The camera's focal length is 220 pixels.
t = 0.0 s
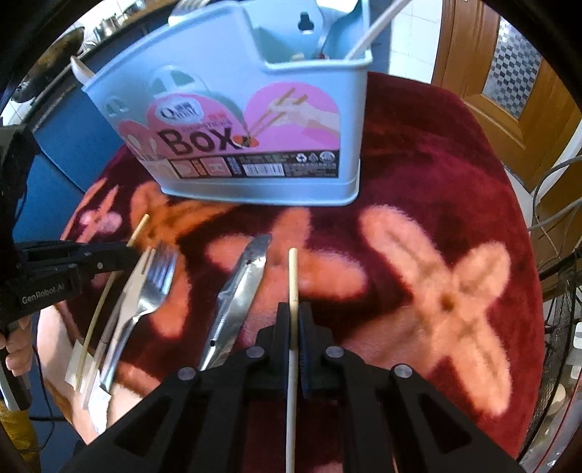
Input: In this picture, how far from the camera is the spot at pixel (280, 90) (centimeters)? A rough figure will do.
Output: Maybe 8 cm.
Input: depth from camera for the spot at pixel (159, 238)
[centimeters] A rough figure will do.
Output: Maybe 16 cm.
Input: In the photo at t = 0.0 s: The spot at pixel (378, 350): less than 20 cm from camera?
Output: yes
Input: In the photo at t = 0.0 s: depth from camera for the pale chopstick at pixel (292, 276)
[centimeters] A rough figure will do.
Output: The depth is 13 cm.
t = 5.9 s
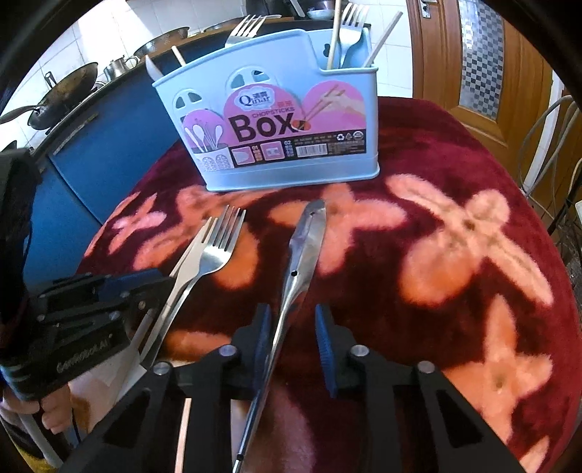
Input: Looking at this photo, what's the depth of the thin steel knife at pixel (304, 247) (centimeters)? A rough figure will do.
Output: Roughly 15 cm.
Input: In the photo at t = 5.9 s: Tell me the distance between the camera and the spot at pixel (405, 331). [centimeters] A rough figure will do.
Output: 10 cm from the camera.
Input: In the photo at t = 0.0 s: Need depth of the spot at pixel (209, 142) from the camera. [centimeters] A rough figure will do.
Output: Its depth is about 12 cm.
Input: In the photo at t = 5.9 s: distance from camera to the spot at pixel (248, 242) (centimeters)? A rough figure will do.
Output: About 16 cm from the camera.
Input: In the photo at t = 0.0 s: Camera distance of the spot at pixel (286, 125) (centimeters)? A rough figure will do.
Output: It's 10 cm away.
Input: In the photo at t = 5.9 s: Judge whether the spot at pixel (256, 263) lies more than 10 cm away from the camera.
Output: yes
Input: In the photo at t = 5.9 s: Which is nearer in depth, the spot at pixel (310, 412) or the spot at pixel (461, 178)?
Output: The spot at pixel (310, 412) is nearer the lens.
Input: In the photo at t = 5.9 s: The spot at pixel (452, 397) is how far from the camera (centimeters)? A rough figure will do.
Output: The camera is 5 cm from the spot at pixel (452, 397).
